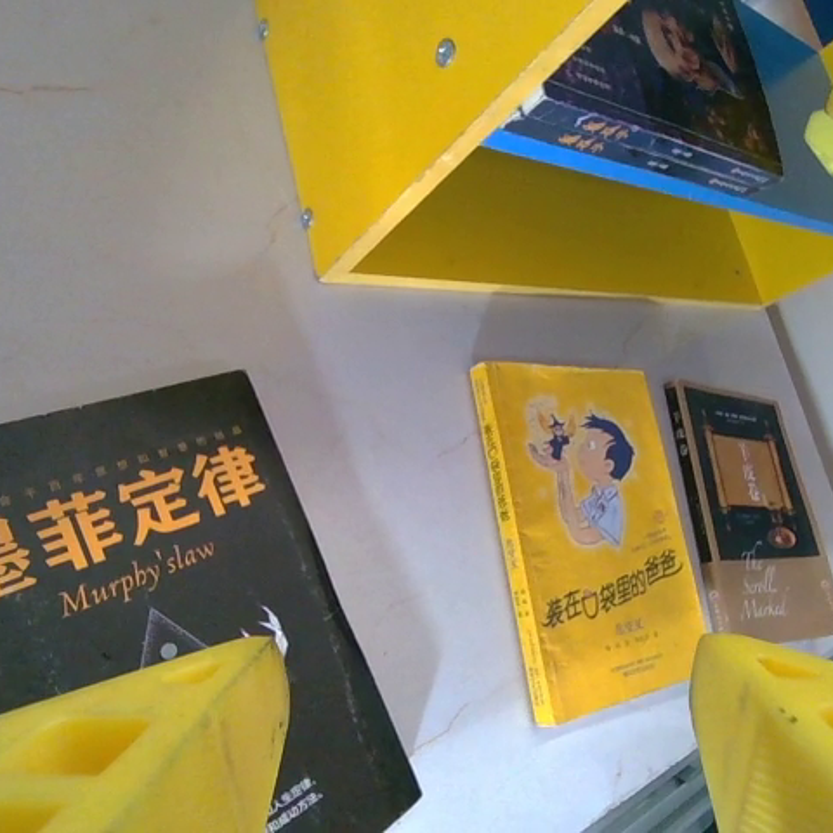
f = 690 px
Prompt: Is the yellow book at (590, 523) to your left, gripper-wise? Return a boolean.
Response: False

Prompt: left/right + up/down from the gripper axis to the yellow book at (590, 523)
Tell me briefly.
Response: Shift 6.6 centimeters to the right and 17.3 centimeters down.

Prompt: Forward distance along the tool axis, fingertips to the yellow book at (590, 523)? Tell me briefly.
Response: Roughly 28.6 centimeters ahead of the tips.

